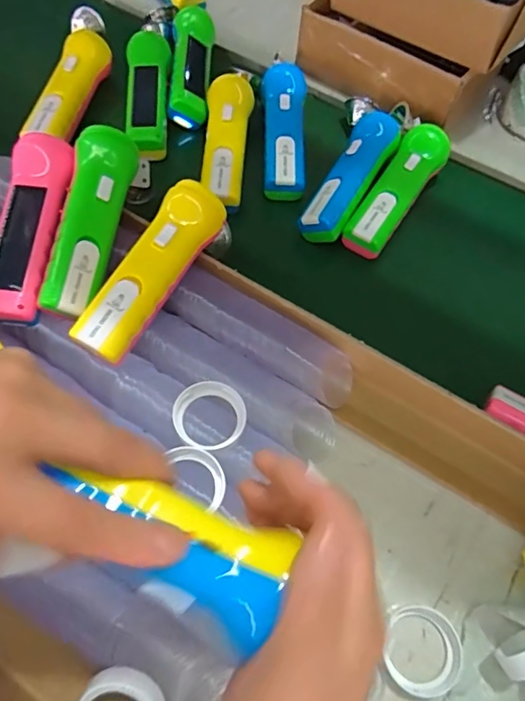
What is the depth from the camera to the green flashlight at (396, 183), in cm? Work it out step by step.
Edge pixels: (438, 127), (357, 255)
Physical size across the line of sight ≈ 15.5 cm
Size in the image = √((438 - 357)² + (255 - 127)²) = 151 px
Focal length ≈ 500 px
Distance = focal length · physical size / size in the image = 500 · 15.5 / 151 = 51.3 cm
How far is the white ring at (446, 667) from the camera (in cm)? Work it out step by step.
Edge pixels: (422, 605), (422, 700)
Physical size across the line of sight ≈ 6.4 cm
Size in the image = 700 - 605 = 95 px
Distance = focal length · physical size / size in the image = 500 · 6.4 / 95 = 33.7 cm
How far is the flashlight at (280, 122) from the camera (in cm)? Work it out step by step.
Edge pixels: (283, 61), (283, 201)
Physical size across the line of sight ≈ 15.2 cm
Size in the image = 201 - 61 = 140 px
Distance = focal length · physical size / size in the image = 500 · 15.2 / 140 = 54.3 cm
